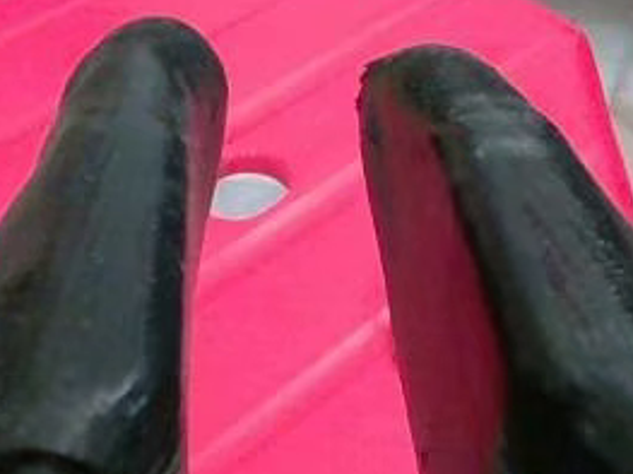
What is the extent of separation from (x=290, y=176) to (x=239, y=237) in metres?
0.032

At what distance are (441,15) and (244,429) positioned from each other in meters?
0.207

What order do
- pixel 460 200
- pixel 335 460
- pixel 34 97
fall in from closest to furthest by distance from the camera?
pixel 460 200 < pixel 335 460 < pixel 34 97

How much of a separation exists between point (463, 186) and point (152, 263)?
23 millimetres

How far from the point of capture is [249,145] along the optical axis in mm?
346

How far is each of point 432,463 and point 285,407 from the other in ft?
0.666

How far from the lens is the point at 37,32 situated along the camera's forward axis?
0.389 meters

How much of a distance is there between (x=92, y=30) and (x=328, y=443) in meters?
0.205

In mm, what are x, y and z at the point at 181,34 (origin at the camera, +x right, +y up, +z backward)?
(-13, 20, -92)

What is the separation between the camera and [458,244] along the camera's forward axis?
0.070 meters

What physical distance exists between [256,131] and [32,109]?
8.5cm

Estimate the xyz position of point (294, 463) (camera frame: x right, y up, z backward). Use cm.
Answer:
(-0.7, -6.0, -27.1)

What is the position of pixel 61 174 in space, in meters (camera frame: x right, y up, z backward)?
(-0.018, 0.004, -0.068)

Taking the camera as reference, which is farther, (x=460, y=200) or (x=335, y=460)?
(x=335, y=460)

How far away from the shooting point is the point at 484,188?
0.069 meters

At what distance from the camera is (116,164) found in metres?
0.068

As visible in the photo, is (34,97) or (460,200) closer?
(460,200)

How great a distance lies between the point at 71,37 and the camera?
1.266 ft

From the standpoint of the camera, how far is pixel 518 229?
2.60 inches

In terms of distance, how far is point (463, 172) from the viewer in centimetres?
7.1

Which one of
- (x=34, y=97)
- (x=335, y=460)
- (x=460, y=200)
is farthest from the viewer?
(x=34, y=97)

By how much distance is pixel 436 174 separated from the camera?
7.4 cm
